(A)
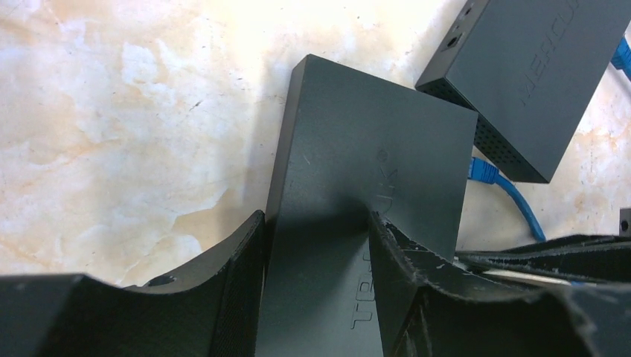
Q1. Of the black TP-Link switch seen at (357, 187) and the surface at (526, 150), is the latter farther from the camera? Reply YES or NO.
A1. YES

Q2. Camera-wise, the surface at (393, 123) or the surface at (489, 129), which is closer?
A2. the surface at (393, 123)

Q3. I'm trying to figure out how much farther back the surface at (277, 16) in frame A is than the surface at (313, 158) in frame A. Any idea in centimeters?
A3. 2.1 cm

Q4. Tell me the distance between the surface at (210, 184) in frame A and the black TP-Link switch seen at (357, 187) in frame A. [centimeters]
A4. 6.8 cm

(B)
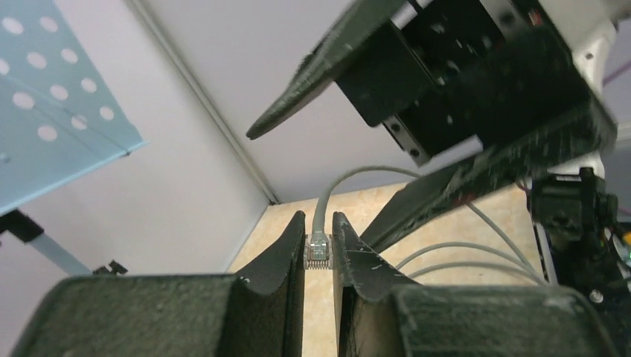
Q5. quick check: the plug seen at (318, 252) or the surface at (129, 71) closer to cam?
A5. the plug seen at (318, 252)

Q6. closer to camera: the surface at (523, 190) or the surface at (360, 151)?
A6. the surface at (523, 190)

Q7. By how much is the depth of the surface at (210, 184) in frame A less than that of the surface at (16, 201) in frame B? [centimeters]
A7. 20.6 cm

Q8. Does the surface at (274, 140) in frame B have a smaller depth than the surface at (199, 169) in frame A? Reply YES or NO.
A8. NO

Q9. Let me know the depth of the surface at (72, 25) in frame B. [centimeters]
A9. 68.1 cm

